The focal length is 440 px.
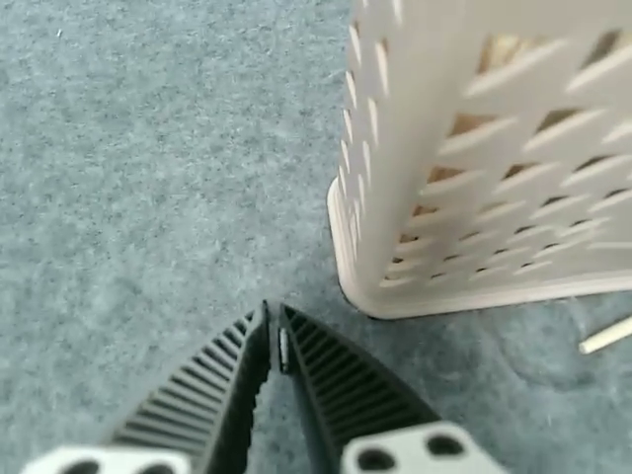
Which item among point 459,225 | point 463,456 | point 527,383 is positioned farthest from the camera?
point 527,383

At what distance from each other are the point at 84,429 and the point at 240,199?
0.097 metres

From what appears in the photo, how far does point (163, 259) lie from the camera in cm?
17.1

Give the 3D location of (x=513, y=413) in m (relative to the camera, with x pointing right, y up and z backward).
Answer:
(0.065, -0.056, -0.146)

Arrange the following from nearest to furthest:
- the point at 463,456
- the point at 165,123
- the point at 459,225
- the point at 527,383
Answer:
the point at 463,456 → the point at 459,225 → the point at 527,383 → the point at 165,123

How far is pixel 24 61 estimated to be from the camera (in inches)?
8.41

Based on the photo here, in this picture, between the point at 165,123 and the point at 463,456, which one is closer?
the point at 463,456

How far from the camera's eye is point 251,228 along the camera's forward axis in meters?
0.175

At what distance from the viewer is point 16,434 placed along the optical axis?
149mm

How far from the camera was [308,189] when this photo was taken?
18.1cm

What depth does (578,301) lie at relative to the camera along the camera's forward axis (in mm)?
158

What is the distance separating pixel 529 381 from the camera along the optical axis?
0.490ft

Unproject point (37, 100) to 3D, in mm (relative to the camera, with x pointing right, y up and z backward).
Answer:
(-126, 64, -204)

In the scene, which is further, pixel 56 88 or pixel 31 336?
pixel 56 88

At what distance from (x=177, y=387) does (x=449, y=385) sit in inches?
3.72

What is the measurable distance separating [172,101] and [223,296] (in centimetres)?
9.5

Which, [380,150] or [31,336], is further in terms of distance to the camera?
[31,336]

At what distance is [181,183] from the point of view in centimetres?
18.4

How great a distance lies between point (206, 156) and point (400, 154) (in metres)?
0.122

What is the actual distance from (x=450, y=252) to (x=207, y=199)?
10.2 centimetres

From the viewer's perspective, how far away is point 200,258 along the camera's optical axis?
171 millimetres

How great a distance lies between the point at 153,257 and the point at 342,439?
11.8 centimetres

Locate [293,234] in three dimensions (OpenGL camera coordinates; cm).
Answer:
(-0.8, 0.2, -17.3)
